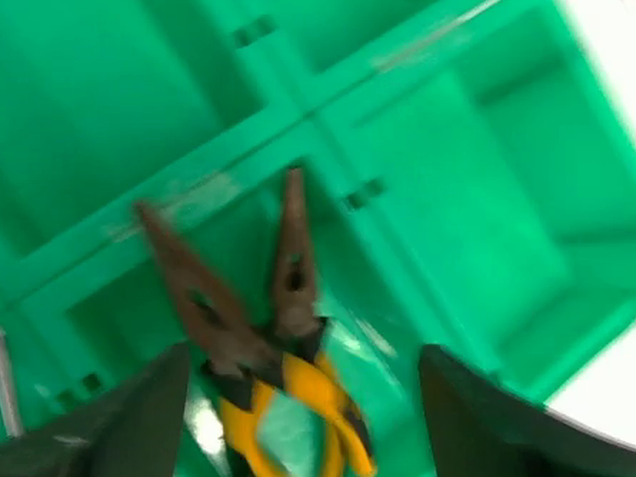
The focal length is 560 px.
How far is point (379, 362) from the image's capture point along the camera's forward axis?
286 mm

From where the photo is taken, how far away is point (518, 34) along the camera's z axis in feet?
0.823

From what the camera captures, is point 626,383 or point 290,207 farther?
point 626,383

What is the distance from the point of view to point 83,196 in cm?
25.4

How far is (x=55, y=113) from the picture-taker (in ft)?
0.828

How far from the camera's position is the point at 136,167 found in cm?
26.1

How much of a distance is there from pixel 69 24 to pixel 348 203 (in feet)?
0.514

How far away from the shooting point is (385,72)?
214mm

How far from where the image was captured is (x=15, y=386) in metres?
0.175

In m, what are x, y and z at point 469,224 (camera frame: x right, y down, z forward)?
(0.081, -0.007, 0.304)

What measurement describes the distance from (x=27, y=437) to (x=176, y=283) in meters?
0.103

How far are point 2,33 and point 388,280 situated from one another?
20.0 cm

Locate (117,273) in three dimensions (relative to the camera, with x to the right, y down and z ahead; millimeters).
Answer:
(-66, 12, 185)

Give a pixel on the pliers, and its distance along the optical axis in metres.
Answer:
(275, 380), 0.211 metres

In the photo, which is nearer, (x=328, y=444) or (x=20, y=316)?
(x=20, y=316)

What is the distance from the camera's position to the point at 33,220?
24.7 centimetres

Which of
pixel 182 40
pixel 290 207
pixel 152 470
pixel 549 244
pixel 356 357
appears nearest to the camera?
pixel 152 470

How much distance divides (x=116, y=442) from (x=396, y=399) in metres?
0.216
